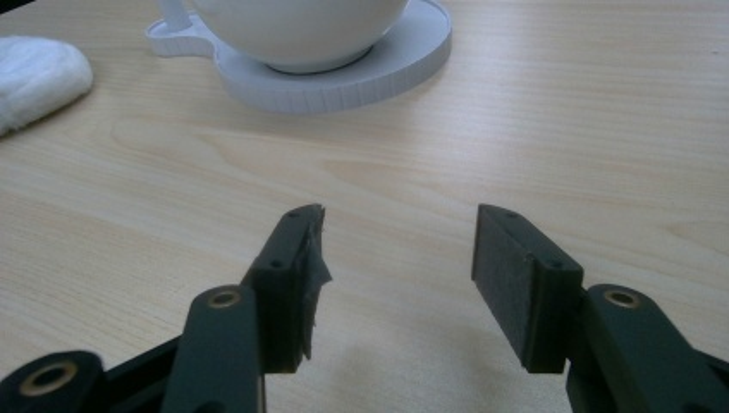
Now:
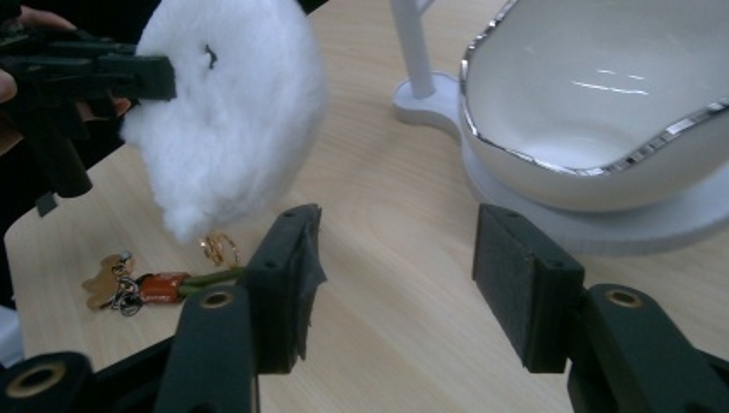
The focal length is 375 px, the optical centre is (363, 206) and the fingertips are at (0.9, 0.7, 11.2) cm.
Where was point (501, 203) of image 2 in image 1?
[257, 86]
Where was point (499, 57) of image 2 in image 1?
out of view
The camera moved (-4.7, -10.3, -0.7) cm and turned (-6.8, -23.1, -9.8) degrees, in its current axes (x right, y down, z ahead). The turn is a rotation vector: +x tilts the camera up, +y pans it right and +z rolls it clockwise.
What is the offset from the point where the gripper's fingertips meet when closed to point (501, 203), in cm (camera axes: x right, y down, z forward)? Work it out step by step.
Match in image 1: (257, 86)
Lens distortion: small
Corrected for the turn = (257, 86) rotated by (6.8, 23.1, 9.8) degrees = (436, 34)
Disparity in y = 34 − 203 = -169 px
Pixels from centre = 34 − 206 = -172 px
Depth = (focal length × move down − pixels from centre × move ahead) / disparity = (375 × (-10.3) − (-172) × (-0.7)) / (-169) = (-3862.5 − 120.4) / (-169) = -3982.9 / (-169) = 23.6 cm
Right of the camera = (x − centre x) × depth / focal length = (501 − 363) × 23.6 / 375 = 8.7 cm
Down from the camera = (y − centre y) × depth / focal length = (203 − 206) × 23.6 / 375 = -0.2 cm
From the fingertips = (right, down, depth) − fingertips = (8.7, -0.2, 23.6) − (0.9, 0.7, 11.2) = (7.8, -0.9, 12.4) cm
If I closed now, would that point be between the fingertips? no
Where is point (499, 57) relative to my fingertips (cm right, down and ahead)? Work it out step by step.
Match in image 1: out of view, so can't triangulate
Depth ≈ 22.3 cm
Right of the camera = (x − centre x) × depth / focal length = (499 − 363) × 22.3 / 375 = 8.1 cm
Down from the camera = (y − centre y) × depth / focal length = (57 − 206) × 22.3 / 375 = -8.9 cm
From the fingertips = (right, down, depth) − fingertips = (8.1, -8.9, 22.3) − (0.9, 0.7, 11.2) = (7.2, -9.6, 11.1) cm
If I closed now, would that point be between the fingertips? no
